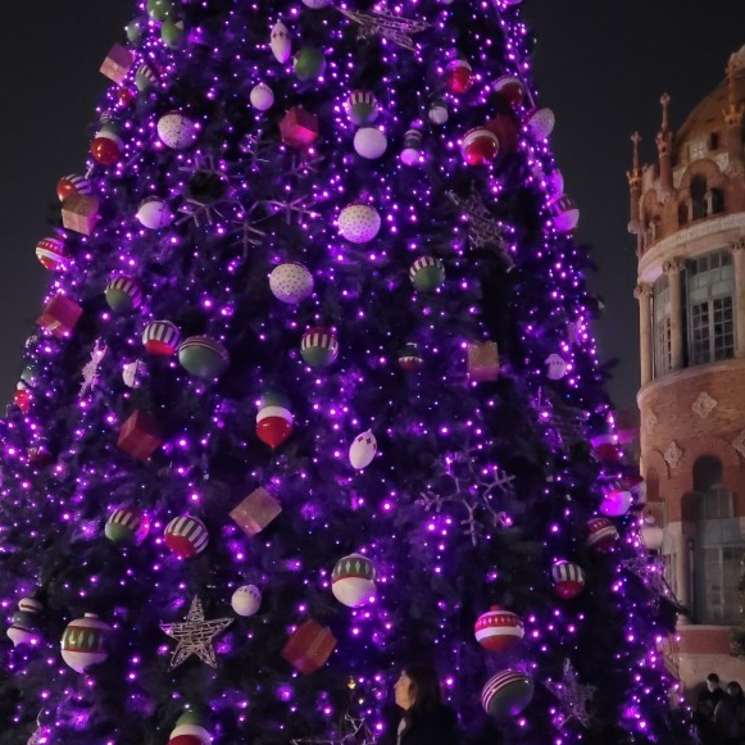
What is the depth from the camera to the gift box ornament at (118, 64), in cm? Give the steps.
Edges: (127, 48), (108, 79)
Physical size parallel to the image plane ≈ 23.2 cm
Size in the image = √((127 − 108)² + (79 − 48)²) = 36 px
Focal length ≈ 910 px
Distance from the camera = focal length × physical size / size in the image = 910 × 23.2 / 36 = 586.4 cm
